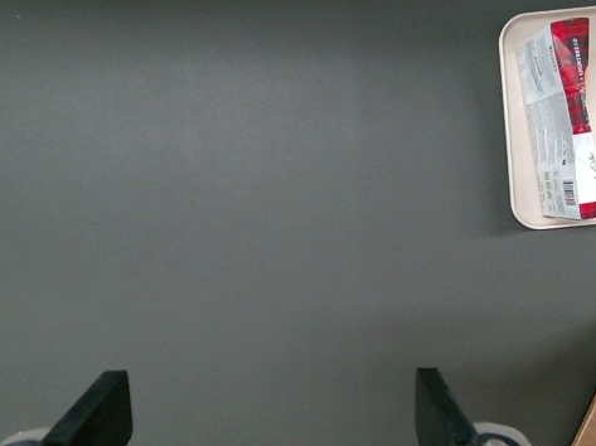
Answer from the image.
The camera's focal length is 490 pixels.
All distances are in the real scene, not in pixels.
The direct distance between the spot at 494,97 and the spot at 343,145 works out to 20cm.
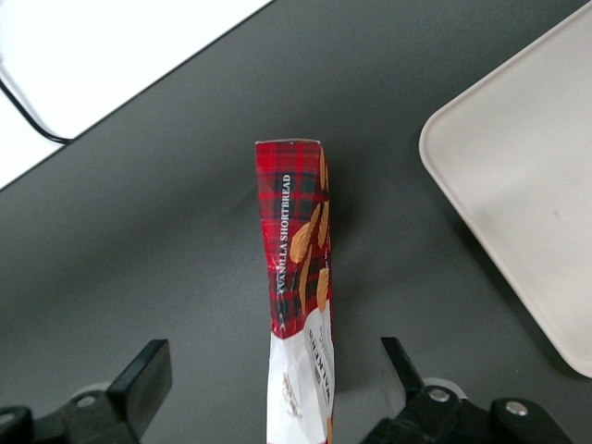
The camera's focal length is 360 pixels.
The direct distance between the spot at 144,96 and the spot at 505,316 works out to 38cm.
